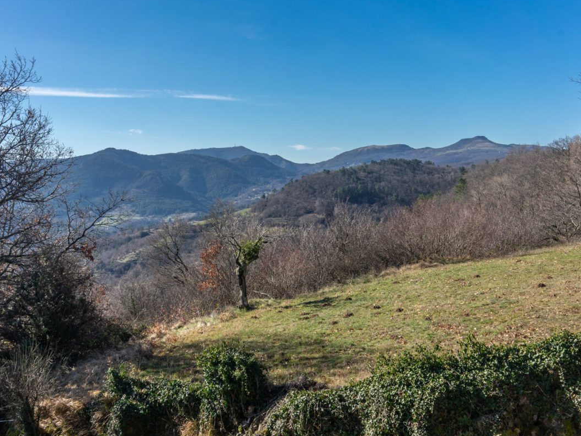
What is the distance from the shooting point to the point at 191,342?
47.5 ft

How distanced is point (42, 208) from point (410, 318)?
12.7 meters

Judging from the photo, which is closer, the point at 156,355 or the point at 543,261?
the point at 156,355

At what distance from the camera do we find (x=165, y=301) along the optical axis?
34.0m

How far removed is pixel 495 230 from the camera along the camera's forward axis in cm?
3015

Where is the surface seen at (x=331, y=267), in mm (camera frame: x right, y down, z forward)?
(2942, 3585, 29270)

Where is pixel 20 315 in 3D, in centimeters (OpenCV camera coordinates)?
(-843, 307, 1255)

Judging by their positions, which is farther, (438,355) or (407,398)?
(438,355)

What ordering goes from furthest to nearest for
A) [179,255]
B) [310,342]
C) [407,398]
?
1. [179,255]
2. [310,342]
3. [407,398]

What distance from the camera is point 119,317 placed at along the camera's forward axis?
19.8 metres

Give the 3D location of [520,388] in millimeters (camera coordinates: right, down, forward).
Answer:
(3407, 2525, 6031)

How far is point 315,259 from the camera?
29.5 metres

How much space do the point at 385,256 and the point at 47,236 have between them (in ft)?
72.3

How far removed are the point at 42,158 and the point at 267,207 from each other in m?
61.4

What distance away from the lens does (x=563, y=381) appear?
606 cm

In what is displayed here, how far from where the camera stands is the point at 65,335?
13.6 m

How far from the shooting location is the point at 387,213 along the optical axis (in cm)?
4765

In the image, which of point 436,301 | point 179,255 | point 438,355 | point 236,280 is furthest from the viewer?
point 179,255

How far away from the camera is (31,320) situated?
510 inches

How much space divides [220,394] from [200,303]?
72.8 ft

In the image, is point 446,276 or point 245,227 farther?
point 245,227

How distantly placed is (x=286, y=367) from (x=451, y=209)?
99.1 feet

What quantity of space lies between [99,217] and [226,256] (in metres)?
16.7
